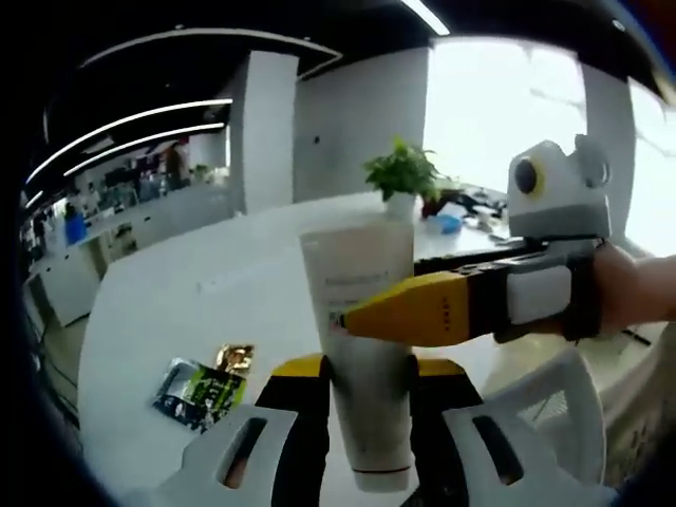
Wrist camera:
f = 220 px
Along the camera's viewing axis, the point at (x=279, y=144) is 240.9 centimeters out.
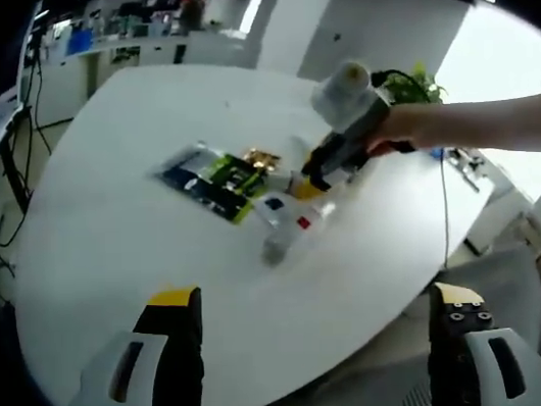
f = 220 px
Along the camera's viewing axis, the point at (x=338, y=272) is 24.5 centimeters out.
